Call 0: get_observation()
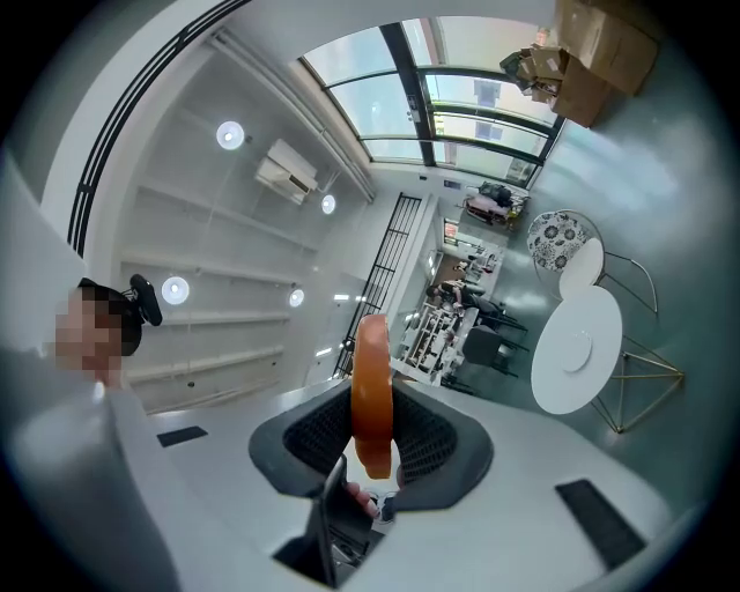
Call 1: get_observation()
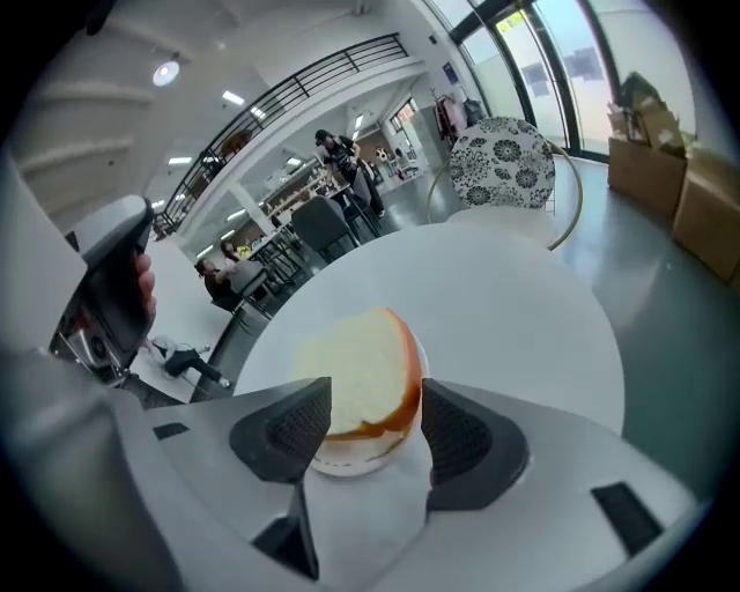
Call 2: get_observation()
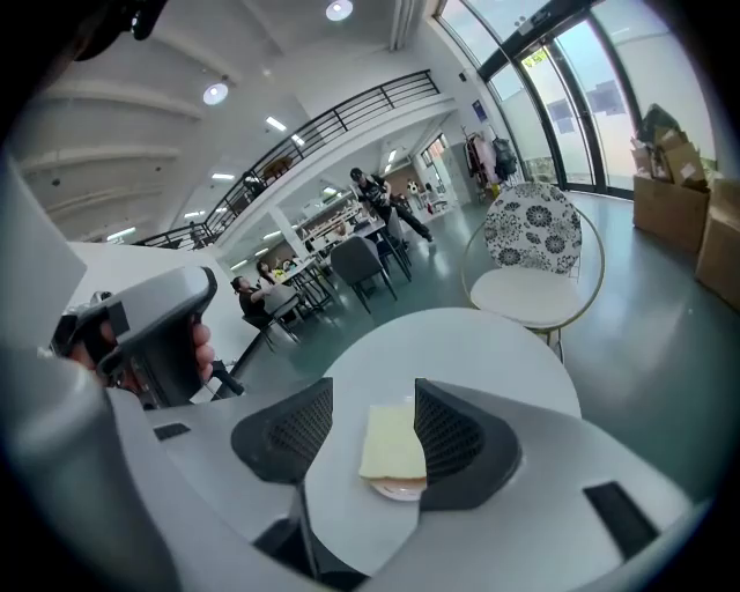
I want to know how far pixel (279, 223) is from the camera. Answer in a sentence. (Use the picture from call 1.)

Measured from the camera, pixel (279, 223) is 4.01 metres away.

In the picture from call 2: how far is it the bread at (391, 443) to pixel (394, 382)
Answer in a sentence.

The Euclidean distance from the bread at (391, 443) to pixel (394, 382) measures 0.12 metres.

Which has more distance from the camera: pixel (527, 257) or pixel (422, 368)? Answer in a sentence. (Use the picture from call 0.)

Between pixel (422, 368) and pixel (527, 257), the greater distance from the camera belongs to pixel (422, 368).

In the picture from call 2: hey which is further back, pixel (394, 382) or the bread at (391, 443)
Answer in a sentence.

Between pixel (394, 382) and the bread at (391, 443), the one lying at greater depth is pixel (394, 382).

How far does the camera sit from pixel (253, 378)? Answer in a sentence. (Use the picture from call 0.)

Looking through the camera, pixel (253, 378) is about 5.26 metres away.

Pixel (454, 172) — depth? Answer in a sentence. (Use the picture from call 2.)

Pixel (454, 172) lies at roughly 3.93 metres from the camera.

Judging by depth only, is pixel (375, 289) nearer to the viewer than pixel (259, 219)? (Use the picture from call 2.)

Yep.

